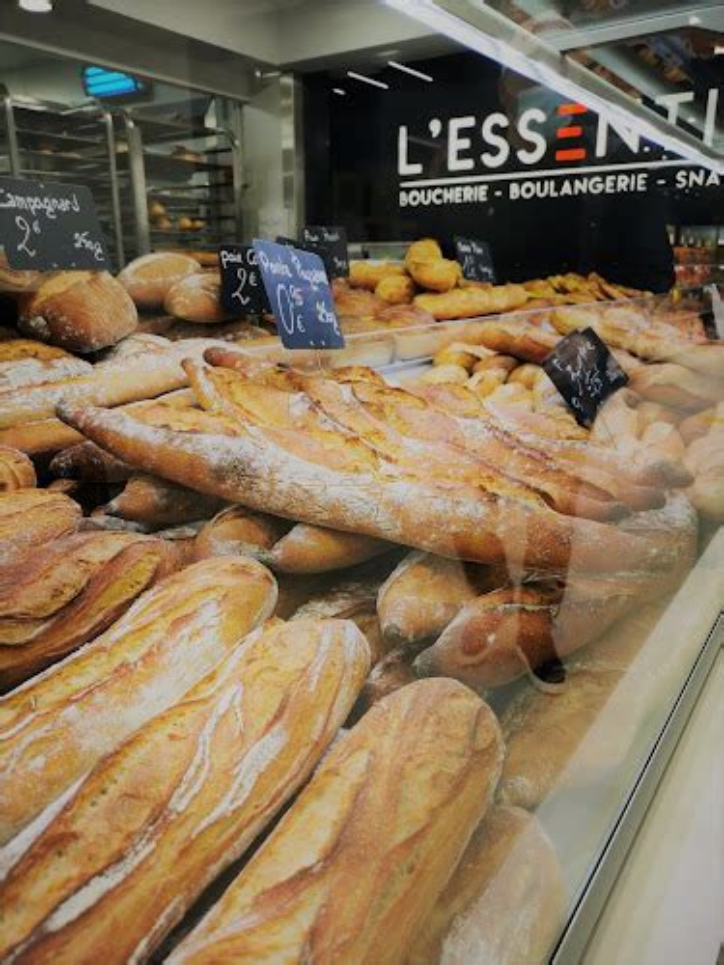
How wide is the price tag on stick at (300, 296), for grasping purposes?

6.4 cm

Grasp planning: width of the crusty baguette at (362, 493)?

5.8 cm

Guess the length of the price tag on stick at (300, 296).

12.6 cm

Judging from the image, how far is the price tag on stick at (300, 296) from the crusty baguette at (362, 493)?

38.1 cm

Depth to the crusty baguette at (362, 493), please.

80.9 cm

